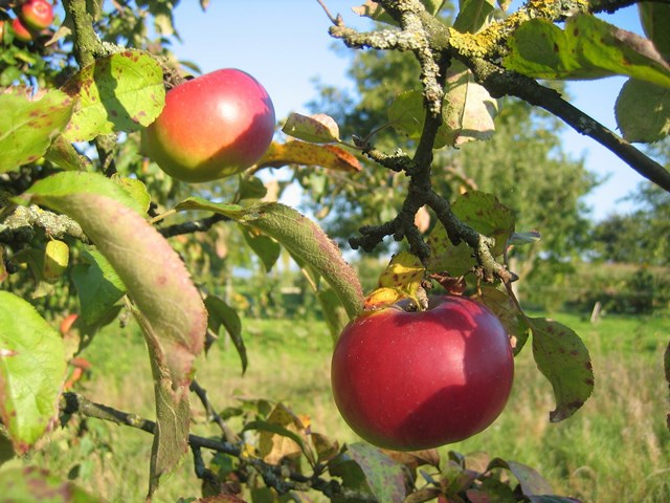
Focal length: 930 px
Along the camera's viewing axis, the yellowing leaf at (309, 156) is 0.522 m out.
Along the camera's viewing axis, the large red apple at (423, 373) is 0.372 m out.
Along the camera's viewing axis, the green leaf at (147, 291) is 0.287 m out.
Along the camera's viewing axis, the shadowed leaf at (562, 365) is 0.406 m out.
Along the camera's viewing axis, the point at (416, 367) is 0.373 m out.
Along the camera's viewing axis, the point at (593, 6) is 0.349 m out.
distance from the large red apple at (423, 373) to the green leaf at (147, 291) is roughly 0.131 m
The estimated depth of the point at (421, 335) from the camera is 0.375 m.
